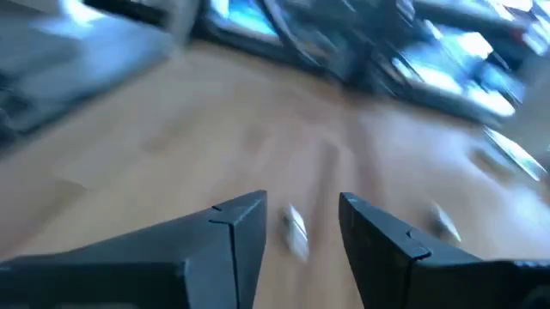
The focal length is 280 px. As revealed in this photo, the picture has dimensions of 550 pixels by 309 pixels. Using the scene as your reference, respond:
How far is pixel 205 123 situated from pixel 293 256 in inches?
8.69

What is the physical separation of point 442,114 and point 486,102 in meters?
0.113

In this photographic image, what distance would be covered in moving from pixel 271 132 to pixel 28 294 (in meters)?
0.372

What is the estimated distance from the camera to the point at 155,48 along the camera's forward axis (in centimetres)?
52.3

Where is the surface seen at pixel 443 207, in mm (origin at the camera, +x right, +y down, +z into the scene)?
(211, 68, 361)

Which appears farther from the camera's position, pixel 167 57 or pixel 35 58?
pixel 167 57

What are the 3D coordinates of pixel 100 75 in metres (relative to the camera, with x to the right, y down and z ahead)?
(-0.271, -0.119, 0.414)

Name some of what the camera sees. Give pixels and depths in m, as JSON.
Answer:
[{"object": "loose bottle", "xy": [295, 231], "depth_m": 0.286}]

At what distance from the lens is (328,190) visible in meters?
0.341

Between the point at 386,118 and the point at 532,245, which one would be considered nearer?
the point at 532,245

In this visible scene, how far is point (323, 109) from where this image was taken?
1.596 ft

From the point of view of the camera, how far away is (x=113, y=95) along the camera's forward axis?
1.273 ft

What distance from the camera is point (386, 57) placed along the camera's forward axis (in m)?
0.551

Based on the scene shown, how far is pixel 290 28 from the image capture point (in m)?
0.573

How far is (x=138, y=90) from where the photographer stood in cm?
41.0

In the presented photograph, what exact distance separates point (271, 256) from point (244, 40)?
1.589ft

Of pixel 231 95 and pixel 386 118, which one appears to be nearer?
pixel 231 95

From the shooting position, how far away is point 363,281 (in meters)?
0.084
